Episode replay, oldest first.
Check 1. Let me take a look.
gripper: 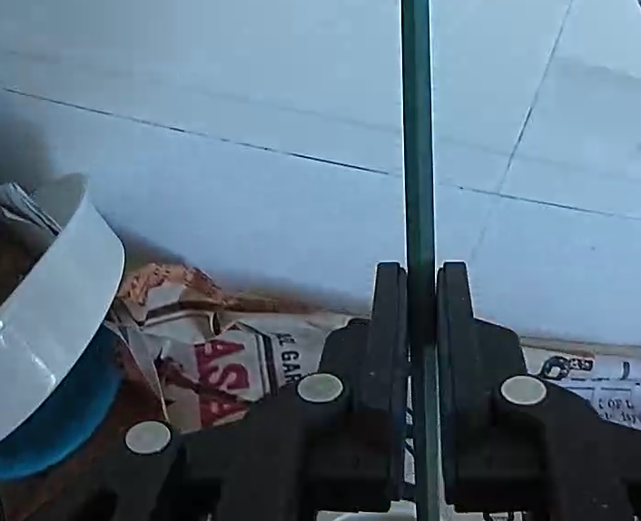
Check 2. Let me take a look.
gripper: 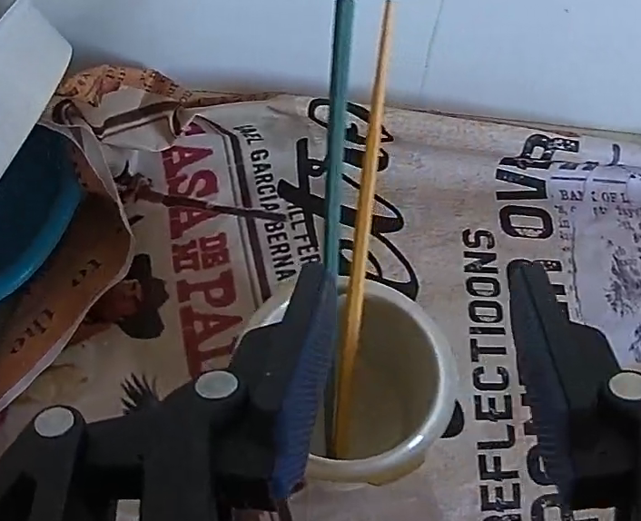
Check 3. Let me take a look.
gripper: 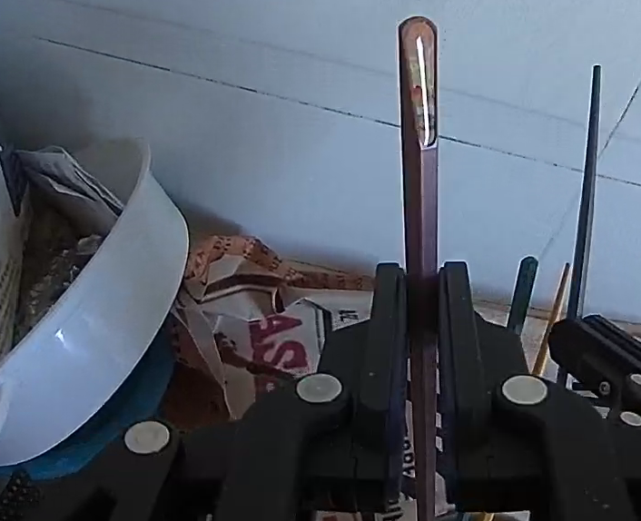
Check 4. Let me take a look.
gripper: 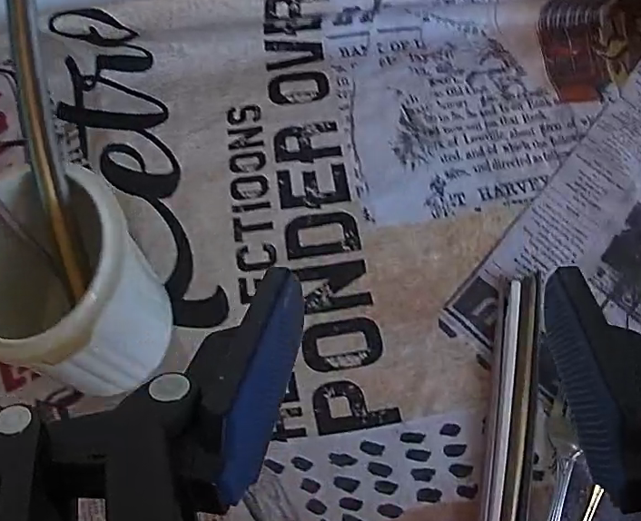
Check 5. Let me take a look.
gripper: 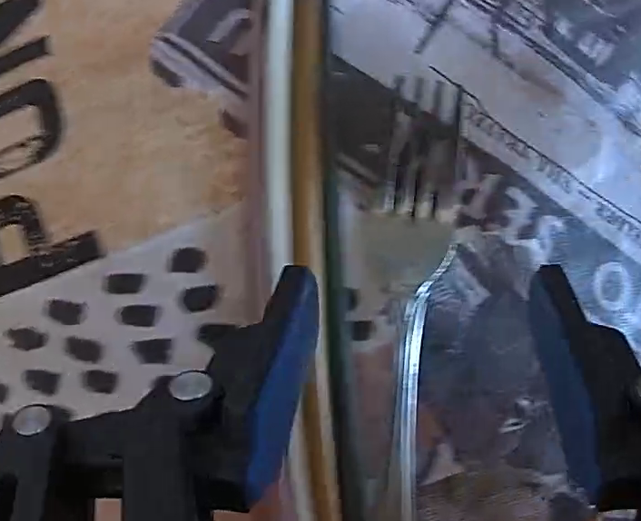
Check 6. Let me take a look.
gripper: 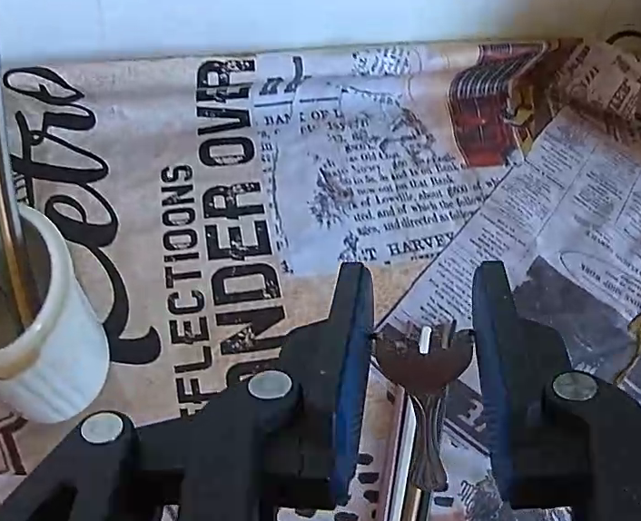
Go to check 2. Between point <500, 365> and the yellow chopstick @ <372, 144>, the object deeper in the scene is point <500, 365>.
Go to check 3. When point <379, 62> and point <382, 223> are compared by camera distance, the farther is point <382, 223>.
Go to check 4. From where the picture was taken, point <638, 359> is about 82 mm away.
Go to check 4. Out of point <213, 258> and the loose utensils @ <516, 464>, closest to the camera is the loose utensils @ <516, 464>.
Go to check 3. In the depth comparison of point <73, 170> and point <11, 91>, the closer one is point <73, 170>.
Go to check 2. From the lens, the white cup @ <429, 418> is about 220 mm away.
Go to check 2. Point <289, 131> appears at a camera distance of 370 mm.
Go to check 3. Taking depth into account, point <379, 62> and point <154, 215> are 132 mm apart.
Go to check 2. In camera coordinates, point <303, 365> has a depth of 97 mm.
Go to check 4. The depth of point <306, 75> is 369 mm.
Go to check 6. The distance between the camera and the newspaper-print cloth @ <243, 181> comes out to 393 mm.
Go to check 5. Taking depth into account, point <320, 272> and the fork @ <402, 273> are 24 mm apart.
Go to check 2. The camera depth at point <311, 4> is 311 mm.
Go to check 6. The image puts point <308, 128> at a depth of 426 mm.
